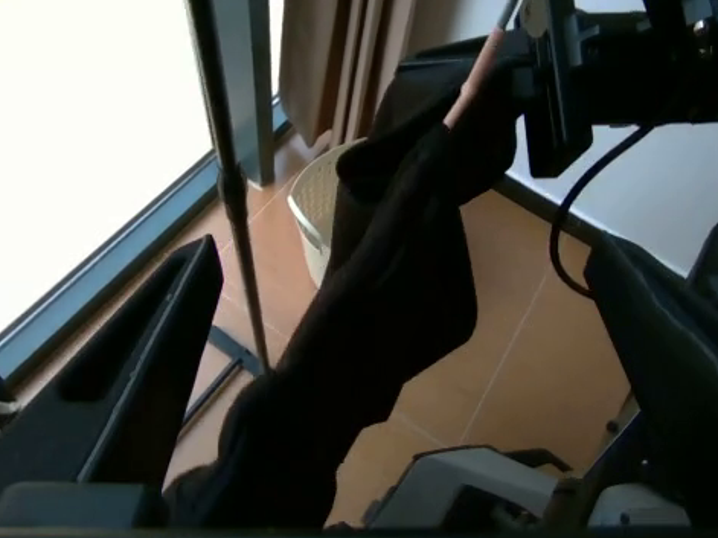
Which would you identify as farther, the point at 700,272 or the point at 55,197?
the point at 55,197

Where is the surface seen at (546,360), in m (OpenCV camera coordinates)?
(0.541, 0.264, 1.414)

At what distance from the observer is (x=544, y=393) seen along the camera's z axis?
1365mm

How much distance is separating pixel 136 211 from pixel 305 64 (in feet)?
2.112

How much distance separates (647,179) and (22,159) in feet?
5.098

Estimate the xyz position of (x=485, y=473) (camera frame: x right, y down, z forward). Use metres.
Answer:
(0.250, 0.405, 0.970)

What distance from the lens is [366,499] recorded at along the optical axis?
3.901 feet

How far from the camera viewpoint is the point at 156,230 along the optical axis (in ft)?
4.641

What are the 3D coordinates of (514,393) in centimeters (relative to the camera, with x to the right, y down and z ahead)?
(43.0, 34.6, 135.8)

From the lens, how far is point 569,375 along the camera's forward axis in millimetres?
1394

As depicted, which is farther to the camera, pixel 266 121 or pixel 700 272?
pixel 266 121

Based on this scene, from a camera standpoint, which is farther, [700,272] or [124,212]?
[124,212]

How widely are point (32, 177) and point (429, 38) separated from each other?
1083mm

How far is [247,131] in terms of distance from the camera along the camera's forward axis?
144.6 centimetres

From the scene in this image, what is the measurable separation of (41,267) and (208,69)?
109.5cm

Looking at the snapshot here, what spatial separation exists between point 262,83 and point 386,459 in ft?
3.427

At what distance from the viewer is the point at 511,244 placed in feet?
5.238

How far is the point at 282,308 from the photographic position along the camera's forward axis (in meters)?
1.391

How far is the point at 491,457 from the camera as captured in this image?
3.289 feet

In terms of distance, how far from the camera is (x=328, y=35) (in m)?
1.211

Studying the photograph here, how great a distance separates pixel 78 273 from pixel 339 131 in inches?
33.20
